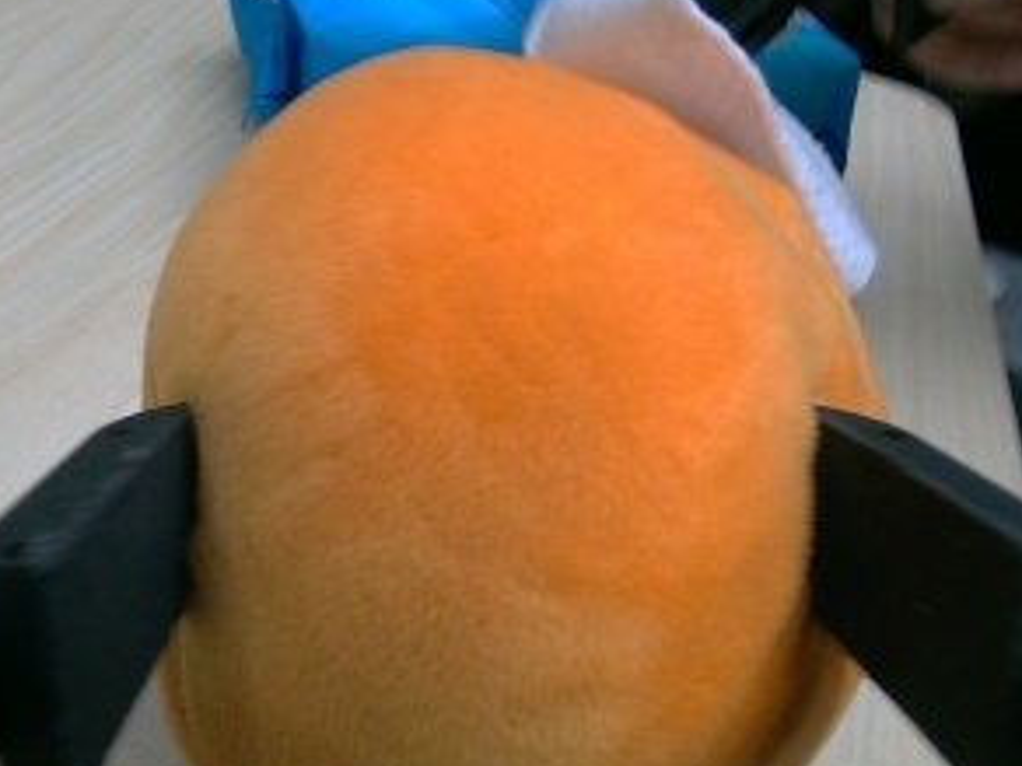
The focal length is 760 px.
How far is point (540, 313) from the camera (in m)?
0.078
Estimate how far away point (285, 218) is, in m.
0.087
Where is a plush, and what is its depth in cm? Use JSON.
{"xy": [488, 435], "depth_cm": 7.5}
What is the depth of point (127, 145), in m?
0.256
